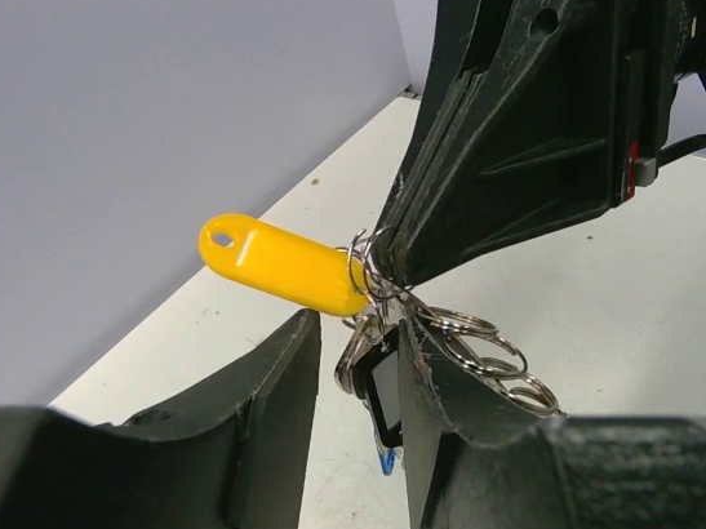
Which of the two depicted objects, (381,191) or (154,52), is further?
(381,191)

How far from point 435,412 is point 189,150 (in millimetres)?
686

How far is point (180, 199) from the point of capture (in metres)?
0.714

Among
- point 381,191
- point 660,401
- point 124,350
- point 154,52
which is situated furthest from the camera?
point 381,191

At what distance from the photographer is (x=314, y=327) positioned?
0.447 feet

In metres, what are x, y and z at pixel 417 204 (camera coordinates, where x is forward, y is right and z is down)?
(0.148, 0.019, -0.018)

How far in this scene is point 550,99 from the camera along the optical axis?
0.155 meters

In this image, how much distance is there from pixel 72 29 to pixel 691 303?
71.4cm

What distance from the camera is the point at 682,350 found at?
0.481 m

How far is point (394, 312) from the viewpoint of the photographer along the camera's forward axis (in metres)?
0.154

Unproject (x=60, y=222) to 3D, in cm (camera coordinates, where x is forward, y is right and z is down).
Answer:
(60.9, -34.5, -4.9)

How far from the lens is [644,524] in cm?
2.9

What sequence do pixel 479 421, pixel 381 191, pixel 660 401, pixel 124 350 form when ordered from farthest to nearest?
pixel 381 191 → pixel 124 350 → pixel 660 401 → pixel 479 421

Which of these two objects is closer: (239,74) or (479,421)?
(479,421)

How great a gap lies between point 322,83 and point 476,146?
2.420 ft

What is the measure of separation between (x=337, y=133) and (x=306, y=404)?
818mm

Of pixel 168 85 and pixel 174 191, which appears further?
pixel 174 191

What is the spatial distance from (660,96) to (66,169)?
0.612m

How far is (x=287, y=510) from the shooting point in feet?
0.322

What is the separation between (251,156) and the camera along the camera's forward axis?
2.545ft

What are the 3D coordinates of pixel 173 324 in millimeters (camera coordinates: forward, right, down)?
(705, -245, 82)

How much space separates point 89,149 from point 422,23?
23.03 inches

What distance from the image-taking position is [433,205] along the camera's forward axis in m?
0.145
